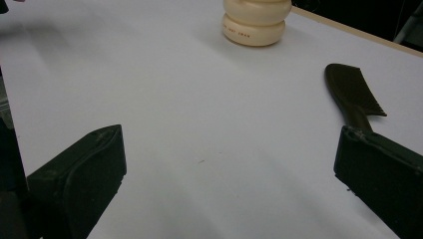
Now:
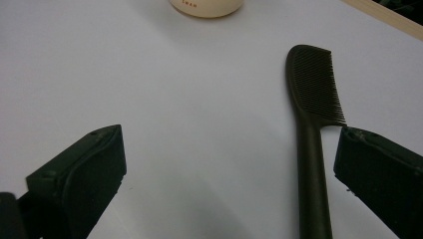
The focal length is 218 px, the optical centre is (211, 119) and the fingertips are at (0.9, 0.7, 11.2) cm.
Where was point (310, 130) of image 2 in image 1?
[358, 116]
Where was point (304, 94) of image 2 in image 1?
[346, 94]
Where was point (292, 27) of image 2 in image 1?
[324, 53]
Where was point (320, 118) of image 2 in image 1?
[364, 108]
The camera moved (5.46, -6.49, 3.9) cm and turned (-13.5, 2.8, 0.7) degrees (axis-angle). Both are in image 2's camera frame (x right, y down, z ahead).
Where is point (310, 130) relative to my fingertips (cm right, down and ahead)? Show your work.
In image 1: (358, 116)
Lens distortion: small
Corrected for the turn = (358, 116) rotated by (13.5, -2.8, -0.7) degrees = (347, 63)
Shift in y = 63 − 130 = -67 px
Pixels from centre = 63 − 119 = -56 px
Depth = (focal length × move down − pixels from centre × move ahead) / shift = (218 × (-6.49) − (-56) × 3.9) / (-67) = (-1414.82 − (-218.4)) / (-67) = -1196.42 / (-67) = 17.9 cm
Right of the camera ≈ 8.2 cm
Down from the camera ≈ 1.0 cm
From the fingertips = (right, down, depth) − fingertips = (8.2, 1.0, 17.9) − (0.9, 0.7, 11.2) = (7.3, 0.3, 6.7) cm
Would the fingertips close on that exact spot? no
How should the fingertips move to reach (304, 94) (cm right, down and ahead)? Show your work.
In image 1: (346, 94)
Lens distortion: small
Corrected for the turn = (346, 94) rotated by (13.5, -2.8, -0.7) degrees = (338, 39)
Shift in y = 39 − 94 = -55 px
Pixels from centre = 39 − 119 = -80 px
Depth = (focal length × move down − pixels from centre × move ahead) / shift = (218 × (-6.49) − (-80) × 3.9) / (-55) = (-1414.82 − (-312)) / (-55) = -1102.82 / (-55) = 20.1 cm
Right of the camera ≈ 8.7 cm
Down from the camera ≈ -2.3 cm
From the fingertips = (right, down, depth) − fingertips = (8.7, -2.3, 20.1) − (0.9, 0.7, 11.2) = (7.8, -3.0, 8.9) cm
Would the fingertips close on that exact spot? no
